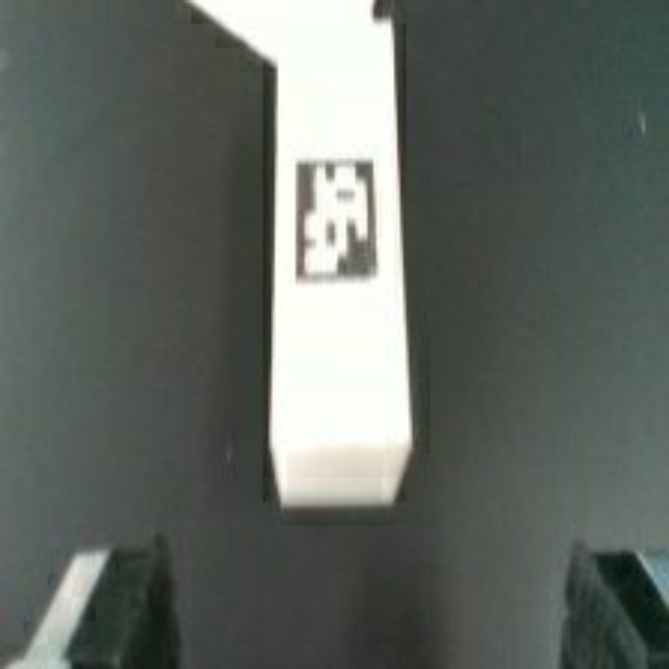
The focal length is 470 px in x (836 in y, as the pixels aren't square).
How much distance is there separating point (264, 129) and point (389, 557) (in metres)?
0.086

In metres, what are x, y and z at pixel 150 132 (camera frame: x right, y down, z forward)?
(-0.061, -0.036, 0.153)

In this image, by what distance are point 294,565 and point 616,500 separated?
0.089m

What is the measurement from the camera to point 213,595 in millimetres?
120

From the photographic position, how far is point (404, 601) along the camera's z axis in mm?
122

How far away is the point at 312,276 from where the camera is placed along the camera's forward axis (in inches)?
4.26

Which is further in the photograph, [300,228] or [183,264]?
[183,264]

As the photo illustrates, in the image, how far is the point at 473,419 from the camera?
0.439 ft

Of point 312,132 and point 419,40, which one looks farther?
point 419,40

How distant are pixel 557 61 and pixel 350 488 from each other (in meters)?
0.116

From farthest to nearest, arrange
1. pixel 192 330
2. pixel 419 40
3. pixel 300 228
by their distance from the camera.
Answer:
pixel 419 40, pixel 192 330, pixel 300 228

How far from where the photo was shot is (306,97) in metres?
0.122

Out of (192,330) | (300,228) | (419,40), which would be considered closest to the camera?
(300,228)

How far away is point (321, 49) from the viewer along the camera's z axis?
0.413ft

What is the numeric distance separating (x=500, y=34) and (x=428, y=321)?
70 mm

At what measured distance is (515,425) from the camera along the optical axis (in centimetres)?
13.4

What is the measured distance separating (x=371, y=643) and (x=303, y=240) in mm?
59

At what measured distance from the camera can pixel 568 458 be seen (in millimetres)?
133

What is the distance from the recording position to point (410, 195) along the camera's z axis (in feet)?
0.494

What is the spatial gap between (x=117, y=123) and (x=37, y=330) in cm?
4.4

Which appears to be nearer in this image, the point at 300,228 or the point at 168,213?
the point at 300,228

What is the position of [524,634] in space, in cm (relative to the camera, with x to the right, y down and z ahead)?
(4.7, 4.4, 12.1)

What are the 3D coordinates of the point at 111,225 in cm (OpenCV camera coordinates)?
(-6.9, -1.8, 14.4)
